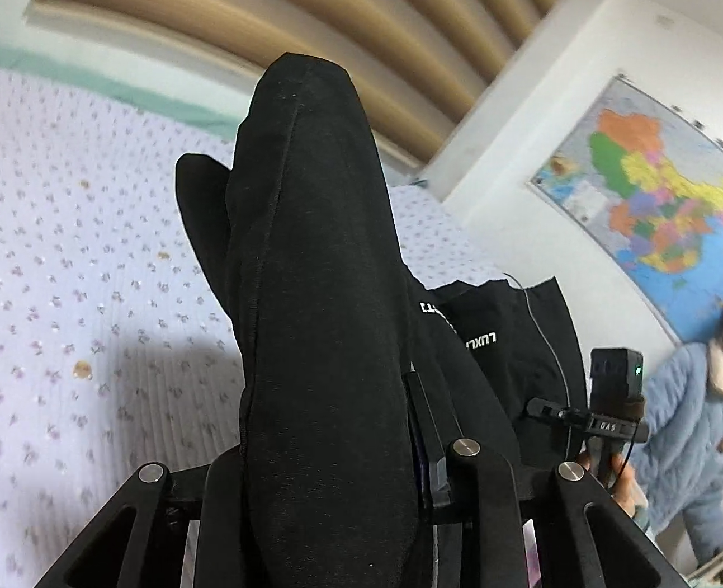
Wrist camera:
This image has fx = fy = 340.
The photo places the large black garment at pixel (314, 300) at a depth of 0.09m.
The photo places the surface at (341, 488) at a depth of 0.07m.
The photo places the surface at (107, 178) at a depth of 0.43m.
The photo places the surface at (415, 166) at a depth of 1.18m.
